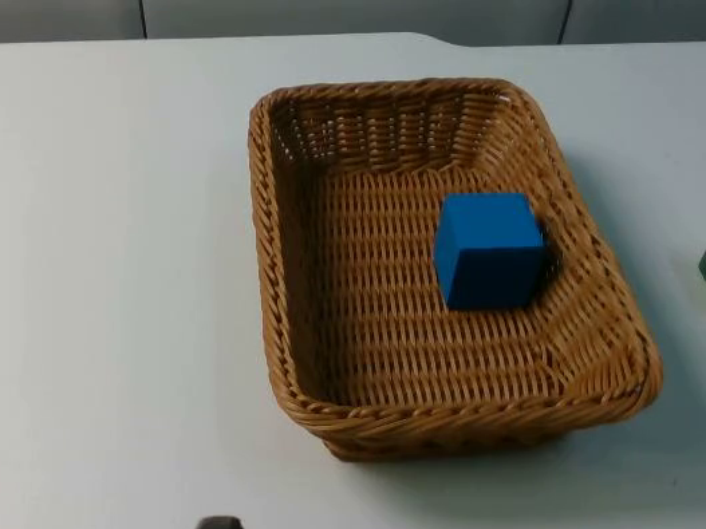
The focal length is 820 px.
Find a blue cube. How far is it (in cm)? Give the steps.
Pixel: (490, 249)
Edges: (490, 193), (490, 310)
Size in the image = 310 - 193 = 117 px
Actual size ≈ 7.2 cm
Distance = focal length * actual size / size in the image = 820 * 7.2 / 117 = 50.5 cm
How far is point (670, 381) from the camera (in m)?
0.496
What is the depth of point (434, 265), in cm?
54.6
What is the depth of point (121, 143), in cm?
65.1
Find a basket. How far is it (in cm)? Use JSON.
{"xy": [452, 422], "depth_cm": 39.7}
